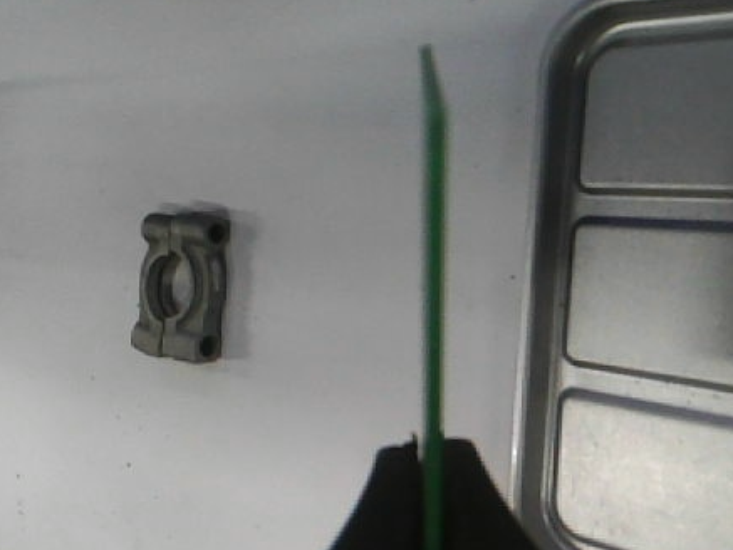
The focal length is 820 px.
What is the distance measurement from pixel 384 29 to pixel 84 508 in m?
0.24

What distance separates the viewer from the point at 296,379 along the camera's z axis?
27.9 centimetres

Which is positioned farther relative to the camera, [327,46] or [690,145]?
[327,46]

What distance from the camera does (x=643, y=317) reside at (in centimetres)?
19.5

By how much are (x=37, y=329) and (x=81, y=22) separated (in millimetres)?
139

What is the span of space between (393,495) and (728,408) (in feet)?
0.38

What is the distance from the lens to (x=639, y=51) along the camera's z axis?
19.7cm

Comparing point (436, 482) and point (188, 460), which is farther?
point (188, 460)

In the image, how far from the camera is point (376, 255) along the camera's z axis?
0.26 m

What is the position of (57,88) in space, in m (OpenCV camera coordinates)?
(-0.136, -0.083, 0.377)

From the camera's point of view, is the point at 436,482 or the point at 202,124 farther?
the point at 202,124

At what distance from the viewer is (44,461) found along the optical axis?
0.39 m

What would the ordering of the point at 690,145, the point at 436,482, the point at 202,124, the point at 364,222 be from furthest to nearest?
1. the point at 202,124
2. the point at 364,222
3. the point at 690,145
4. the point at 436,482

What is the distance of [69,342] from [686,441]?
27.5 centimetres

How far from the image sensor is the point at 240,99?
0.974 ft

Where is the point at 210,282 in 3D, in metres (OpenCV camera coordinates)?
(-0.055, 0.003, 0.295)

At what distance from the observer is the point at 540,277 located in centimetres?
21.1

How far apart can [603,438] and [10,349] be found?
306 mm

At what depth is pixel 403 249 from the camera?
0.25 m

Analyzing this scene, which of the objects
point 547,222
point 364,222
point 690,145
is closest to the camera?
point 690,145

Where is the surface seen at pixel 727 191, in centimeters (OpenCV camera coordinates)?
(8.1, -1.9, 18.3)

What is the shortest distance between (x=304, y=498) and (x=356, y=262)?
0.08 metres

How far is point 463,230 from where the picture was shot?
0.769ft
